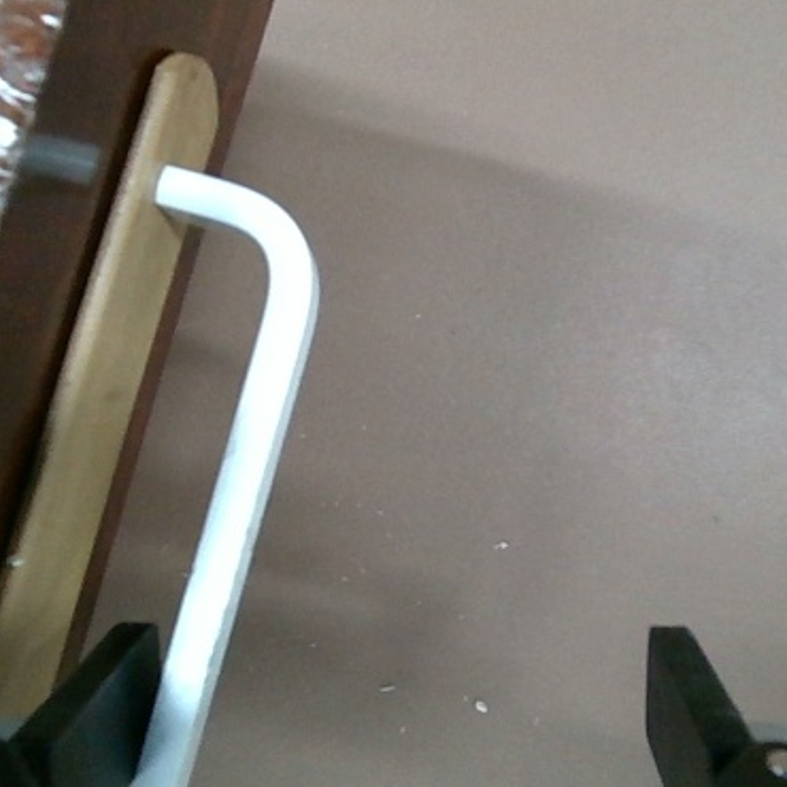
lateral and vertical TCP move to the handle at (x=249, y=456) ... 0.024 m left, then 0.048 m up.
